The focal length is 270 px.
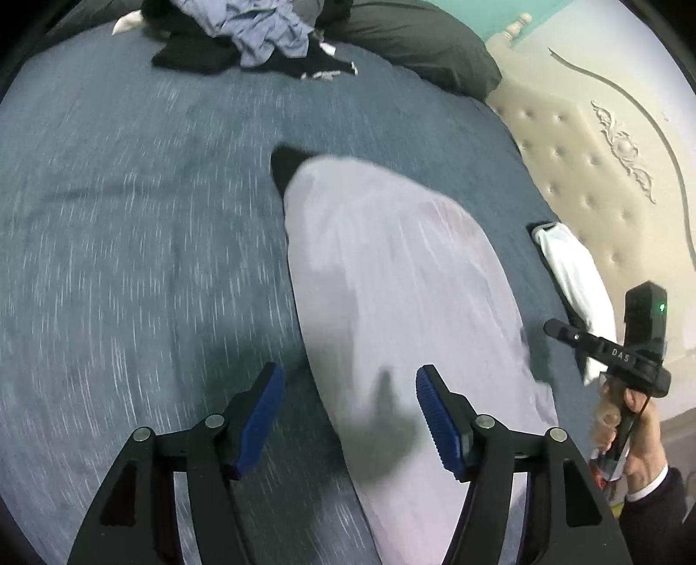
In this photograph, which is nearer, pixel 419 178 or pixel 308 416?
pixel 308 416

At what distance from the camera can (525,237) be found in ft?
1.512

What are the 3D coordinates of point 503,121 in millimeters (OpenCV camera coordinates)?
(537, -609, 673)

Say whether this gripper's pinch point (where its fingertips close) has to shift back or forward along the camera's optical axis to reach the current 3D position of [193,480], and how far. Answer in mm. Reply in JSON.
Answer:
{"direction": "back", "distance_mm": 85}

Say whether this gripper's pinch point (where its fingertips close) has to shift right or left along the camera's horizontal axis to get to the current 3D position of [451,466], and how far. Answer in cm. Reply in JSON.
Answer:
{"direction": "right", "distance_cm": 3.1}

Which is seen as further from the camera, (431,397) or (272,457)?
(272,457)

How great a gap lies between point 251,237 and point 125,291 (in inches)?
4.11

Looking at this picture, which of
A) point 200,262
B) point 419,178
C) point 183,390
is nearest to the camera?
point 183,390

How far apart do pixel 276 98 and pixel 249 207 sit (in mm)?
190

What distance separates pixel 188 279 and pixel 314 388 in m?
0.115

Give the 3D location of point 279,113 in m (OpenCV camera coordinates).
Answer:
(-0.083, -0.214, 0.255)

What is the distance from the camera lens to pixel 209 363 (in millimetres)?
147

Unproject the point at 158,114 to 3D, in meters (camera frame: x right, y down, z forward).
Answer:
(-0.199, -0.188, 0.174)

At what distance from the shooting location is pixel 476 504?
4.1 centimetres

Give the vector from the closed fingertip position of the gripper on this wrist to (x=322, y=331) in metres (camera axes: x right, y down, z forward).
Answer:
(-0.019, -0.009, 0.053)

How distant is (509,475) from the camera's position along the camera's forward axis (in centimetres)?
4.8

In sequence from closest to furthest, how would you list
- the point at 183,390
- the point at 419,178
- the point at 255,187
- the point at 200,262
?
1. the point at 183,390
2. the point at 200,262
3. the point at 255,187
4. the point at 419,178

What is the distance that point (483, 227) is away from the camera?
38.4 cm

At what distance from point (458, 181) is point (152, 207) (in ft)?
1.427

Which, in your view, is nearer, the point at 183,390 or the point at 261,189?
the point at 183,390

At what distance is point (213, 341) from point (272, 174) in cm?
15.6

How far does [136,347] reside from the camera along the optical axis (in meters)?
0.128

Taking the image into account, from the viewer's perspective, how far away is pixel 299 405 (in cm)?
16.8

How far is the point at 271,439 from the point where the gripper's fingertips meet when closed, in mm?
82

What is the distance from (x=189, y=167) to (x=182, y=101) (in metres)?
0.111

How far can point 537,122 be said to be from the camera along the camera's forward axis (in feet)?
1.890

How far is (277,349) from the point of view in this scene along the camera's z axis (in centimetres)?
17.3
